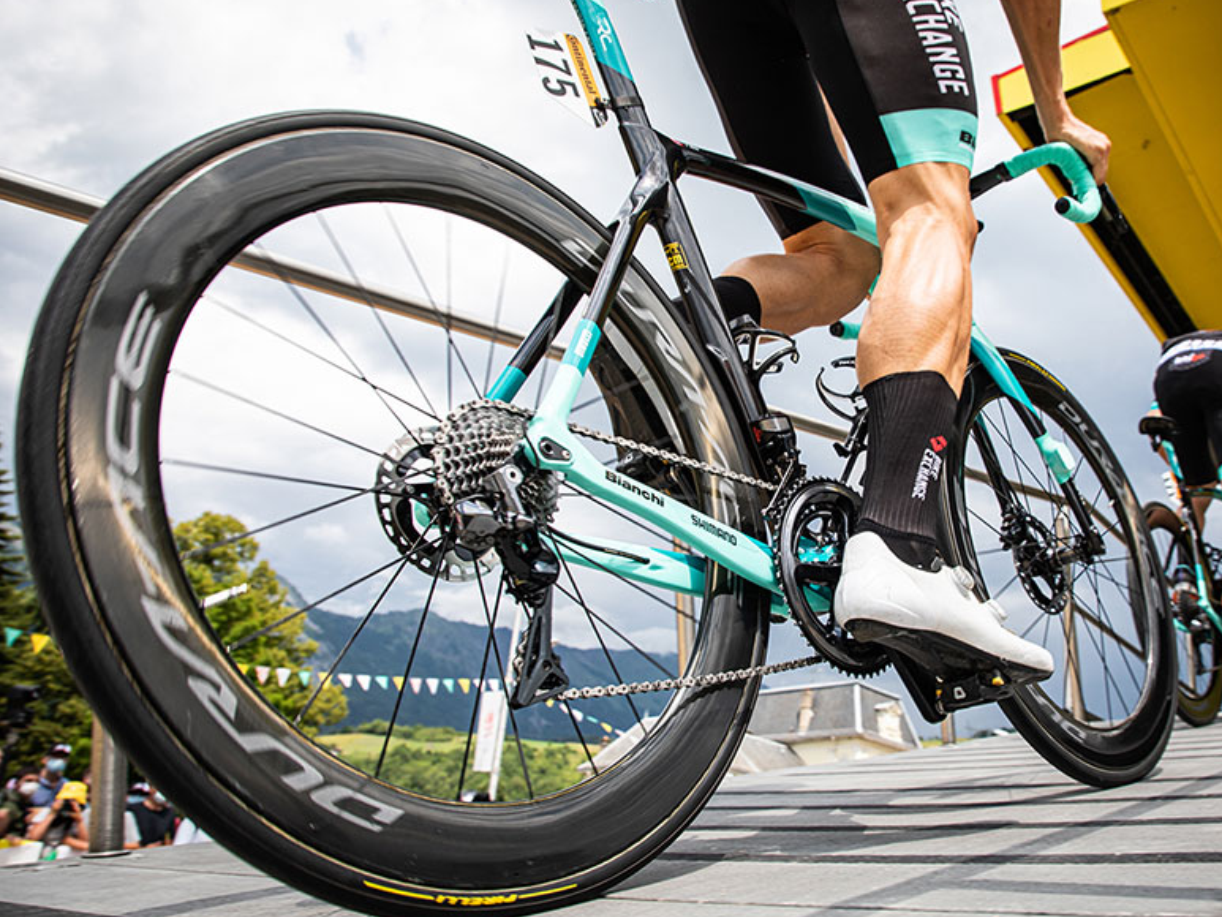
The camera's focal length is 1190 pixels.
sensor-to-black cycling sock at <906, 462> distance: 1.24 meters
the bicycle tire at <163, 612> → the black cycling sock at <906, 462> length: 0.72 meters
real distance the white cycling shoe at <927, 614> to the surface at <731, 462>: 0.28 meters
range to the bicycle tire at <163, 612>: 0.84 meters
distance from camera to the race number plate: 1.31 meters
